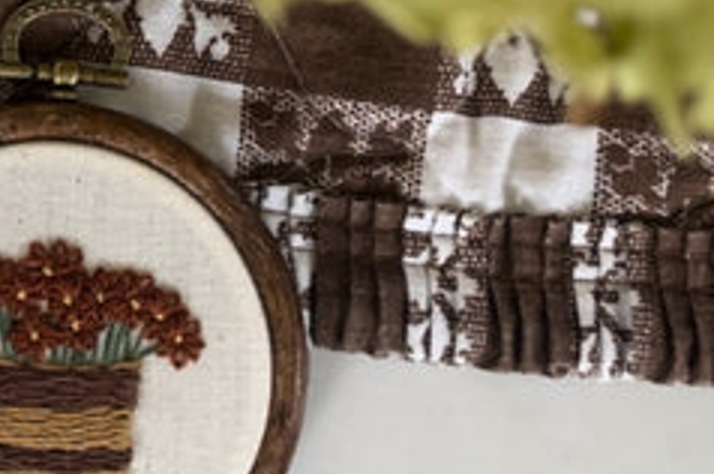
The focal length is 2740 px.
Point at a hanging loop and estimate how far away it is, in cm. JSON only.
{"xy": [64, 67], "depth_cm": 43.7}
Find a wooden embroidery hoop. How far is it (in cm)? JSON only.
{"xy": [52, 133], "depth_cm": 43.3}
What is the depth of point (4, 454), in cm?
43.8
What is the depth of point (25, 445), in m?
0.437
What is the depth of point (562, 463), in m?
0.457
